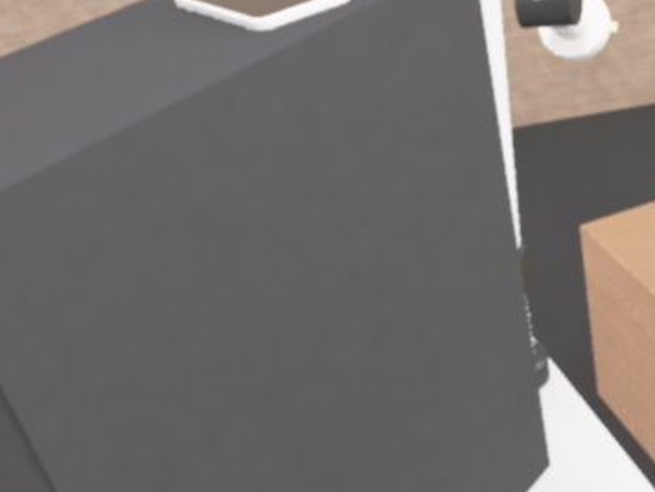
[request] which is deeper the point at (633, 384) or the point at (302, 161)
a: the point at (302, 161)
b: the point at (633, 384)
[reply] b
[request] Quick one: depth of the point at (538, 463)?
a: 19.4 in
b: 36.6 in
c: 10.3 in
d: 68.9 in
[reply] b
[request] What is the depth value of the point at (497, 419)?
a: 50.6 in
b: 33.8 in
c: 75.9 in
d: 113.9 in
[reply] b
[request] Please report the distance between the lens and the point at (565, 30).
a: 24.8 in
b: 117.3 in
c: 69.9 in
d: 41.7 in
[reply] d
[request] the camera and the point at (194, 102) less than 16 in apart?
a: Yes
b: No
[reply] b
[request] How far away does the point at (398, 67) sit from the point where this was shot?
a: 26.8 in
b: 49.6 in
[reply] a
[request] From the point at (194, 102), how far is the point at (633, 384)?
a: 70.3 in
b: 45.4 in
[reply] a
